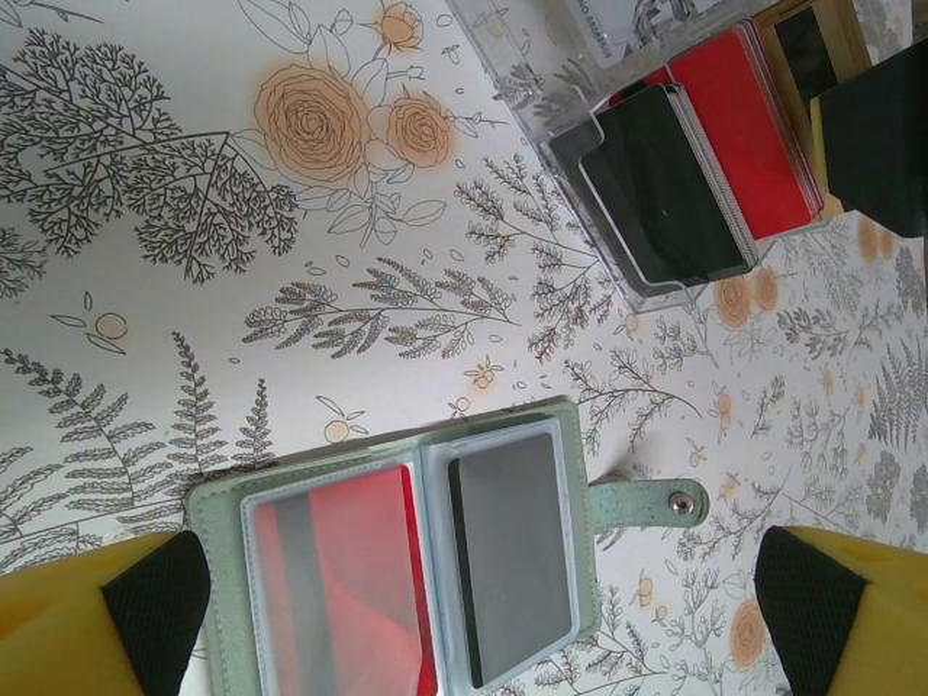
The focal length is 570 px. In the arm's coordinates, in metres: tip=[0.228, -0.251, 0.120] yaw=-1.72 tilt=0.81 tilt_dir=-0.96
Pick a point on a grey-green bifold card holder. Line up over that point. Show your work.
Grey-green bifold card holder: at (479, 518)
Spot straight below the gripper: (283, 481)
Error right in the image ≈ 0.072 m
Error up in the image ≈ -0.021 m
Image right, in the arm's axes = (cos(yaw), sin(yaw)) = (cos(-1.72), sin(-1.72)) = (-0.149, -0.989)
Image up, in the arm's axes = (-sin(yaw), cos(yaw)) = (0.989, -0.149)
Move = error right × image right + error up × image up = 0.072 × (-0.149, -0.989) + (-0.021) × (0.989, -0.149) = (-0.031, -0.068) m
Target = tip + move = (0.228, -0.251) + (-0.031, -0.068) = (0.197, -0.319) m
Length of the move = √((-0.031)² + (-0.068)²) = 0.075 m
Lined up already (within 0.02 m)? 0.075 ≥ 0.02, so no
